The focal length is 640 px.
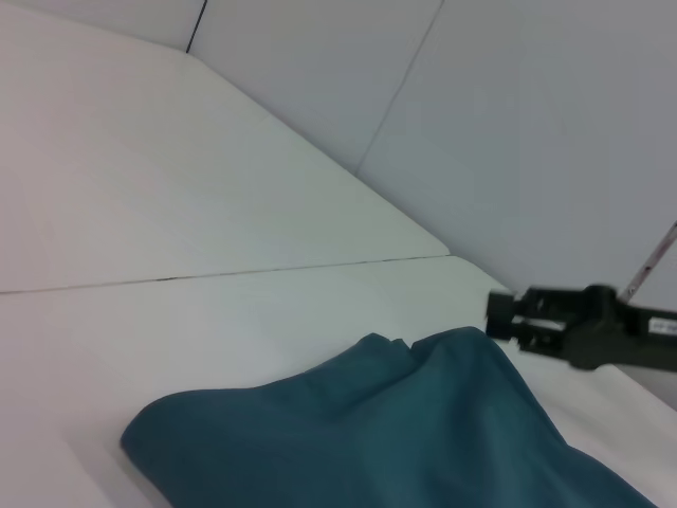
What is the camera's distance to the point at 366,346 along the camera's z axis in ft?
1.420

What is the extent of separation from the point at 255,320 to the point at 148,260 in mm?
84

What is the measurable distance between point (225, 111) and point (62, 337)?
592 millimetres

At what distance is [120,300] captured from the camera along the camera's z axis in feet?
1.280

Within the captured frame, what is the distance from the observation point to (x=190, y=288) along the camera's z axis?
440 millimetres

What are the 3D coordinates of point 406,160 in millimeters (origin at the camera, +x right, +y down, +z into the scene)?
(102, -133, 878)

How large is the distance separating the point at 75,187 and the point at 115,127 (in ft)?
0.550

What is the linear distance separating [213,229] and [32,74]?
0.931 ft

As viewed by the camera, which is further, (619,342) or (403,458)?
(619,342)

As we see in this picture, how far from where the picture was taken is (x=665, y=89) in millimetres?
696

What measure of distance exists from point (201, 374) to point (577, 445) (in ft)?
1.027

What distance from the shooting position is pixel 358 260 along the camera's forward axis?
63.4 cm

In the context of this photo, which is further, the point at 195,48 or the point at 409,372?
the point at 195,48

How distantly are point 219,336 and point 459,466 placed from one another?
0.164m

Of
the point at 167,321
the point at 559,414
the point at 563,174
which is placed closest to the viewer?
the point at 167,321

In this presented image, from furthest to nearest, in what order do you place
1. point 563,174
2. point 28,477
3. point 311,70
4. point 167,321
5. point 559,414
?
point 311,70
point 563,174
point 559,414
point 167,321
point 28,477

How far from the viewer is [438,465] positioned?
14.03 inches

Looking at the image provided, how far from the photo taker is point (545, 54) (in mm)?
764

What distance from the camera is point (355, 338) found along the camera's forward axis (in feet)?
1.612

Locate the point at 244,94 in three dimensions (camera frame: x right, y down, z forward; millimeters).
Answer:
(-137, -259, 1024)

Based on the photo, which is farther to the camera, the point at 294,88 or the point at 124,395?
the point at 294,88

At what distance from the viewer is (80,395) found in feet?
1.015

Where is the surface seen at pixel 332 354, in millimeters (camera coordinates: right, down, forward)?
(1, 68, 454)
